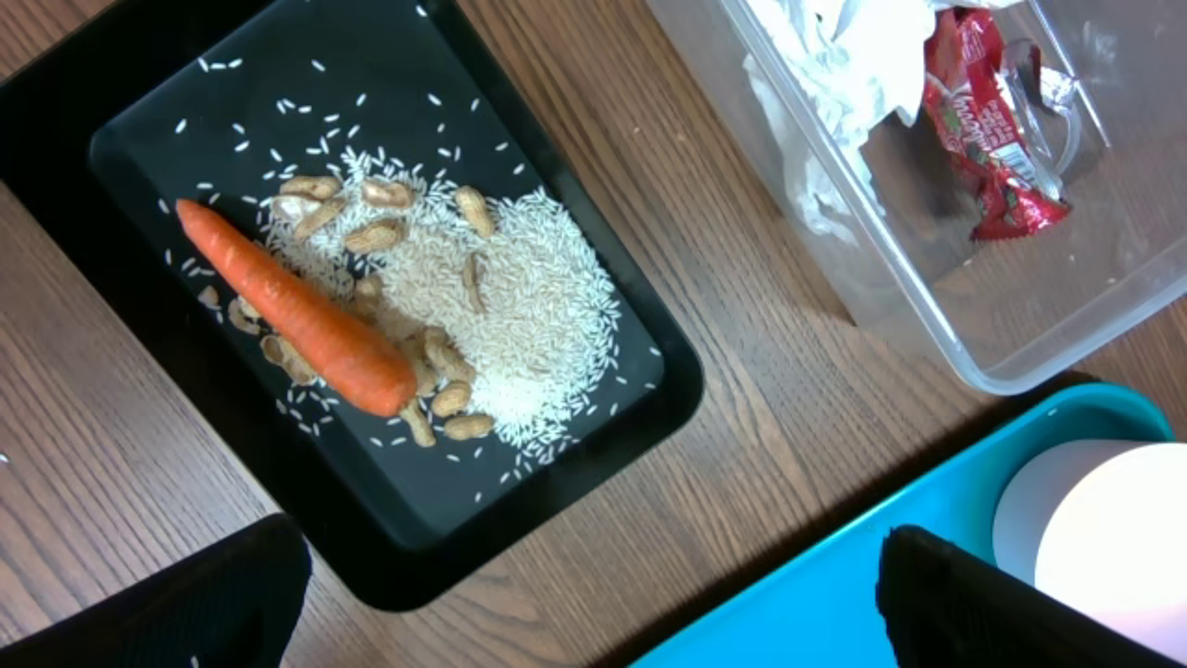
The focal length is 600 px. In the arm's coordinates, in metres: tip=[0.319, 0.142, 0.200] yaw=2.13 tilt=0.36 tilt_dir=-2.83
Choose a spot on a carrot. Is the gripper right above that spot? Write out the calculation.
Carrot: pixel (353, 355)
Where the gripper would land: (555, 360)
Gap right in the picture ~ -0.089 m
Gap up in the picture ~ 0.006 m
Picture right, in the arm's axes = (cos(yaw), sin(yaw)) = (cos(2.13), sin(2.13)) = (-0.531, 0.848)
Picture up, in the arm's axes = (-sin(yaw), cos(yaw)) = (-0.848, -0.531)
Move = gap right * picture right + gap up * picture up = -0.089 * (-0.531, 0.848) + 0.006 * (-0.848, -0.531) = (0.042, -0.079) m
Goal = tip + move = (0.319, 0.142) + (0.042, -0.079) = (0.361, 0.063) m
Length of the move = sqrt(0.042**2 + (-0.079)**2) = 0.089 m
Lined up (within 0.02 m)? 0.089 >= 0.02, so no
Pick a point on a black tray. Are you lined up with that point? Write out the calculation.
Black tray: pixel (397, 555)
Where the gripper would land: (555, 360)
Gap right in the picture ~ -0.080 m
Gap up in the picture ~ -0.101 m
Picture right, in the arm's axes = (cos(yaw), sin(yaw)) = (cos(2.13), sin(2.13)) = (-0.531, 0.848)
Picture up, in the arm's axes = (-sin(yaw), cos(yaw)) = (-0.848, -0.531)
Move = gap right * picture right + gap up * picture up = -0.080 * (-0.531, 0.848) + (-0.101) * (-0.848, -0.531) = (0.128, -0.014) m
Goal = tip + move = (0.319, 0.142) + (0.128, -0.014) = (0.447, 0.128) m
Length of the move = sqrt(0.128**2 + (-0.014)**2) = 0.129 m
Lined up (within 0.02 m)? 0.129 >= 0.02, so no
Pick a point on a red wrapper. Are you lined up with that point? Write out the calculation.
Red wrapper: pixel (967, 104)
Where the gripper would land: (555, 360)
Gap right in the picture ~ 0.172 m
Gap up in the picture ~ 0.116 m
Picture right, in the arm's axes = (cos(yaw), sin(yaw)) = (cos(2.13), sin(2.13)) = (-0.531, 0.848)
Picture up, in the arm's axes = (-sin(yaw), cos(yaw)) = (-0.848, -0.531)
Move = gap right * picture right + gap up * picture up = 0.172 * (-0.531, 0.848) + 0.116 * (-0.848, -0.531) = (-0.190, 0.084) m
Goal = tip + move = (0.319, 0.142) + (-0.190, 0.084) = (0.129, 0.226) m
Length of the move = sqrt((-0.190)**2 + 0.084**2) = 0.208 m
Lined up (within 0.02 m)? 0.208 >= 0.02, so no
